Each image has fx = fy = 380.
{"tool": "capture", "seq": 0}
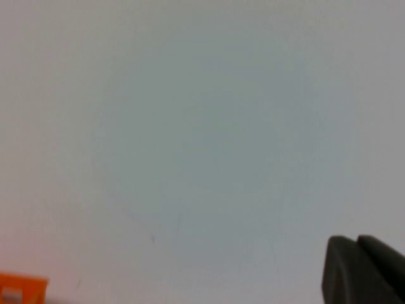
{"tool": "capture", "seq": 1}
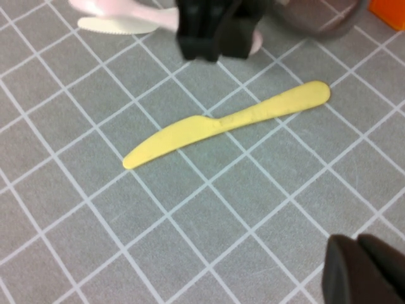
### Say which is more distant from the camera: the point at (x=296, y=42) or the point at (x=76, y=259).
point at (x=296, y=42)

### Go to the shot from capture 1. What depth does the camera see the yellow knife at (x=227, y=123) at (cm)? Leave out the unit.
31.2

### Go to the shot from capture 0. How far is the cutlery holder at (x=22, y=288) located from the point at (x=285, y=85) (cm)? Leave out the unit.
49.5

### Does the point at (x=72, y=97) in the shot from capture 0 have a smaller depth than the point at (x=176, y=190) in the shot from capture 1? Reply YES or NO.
NO

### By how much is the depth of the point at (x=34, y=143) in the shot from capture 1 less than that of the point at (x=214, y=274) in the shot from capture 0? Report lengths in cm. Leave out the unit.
32.6

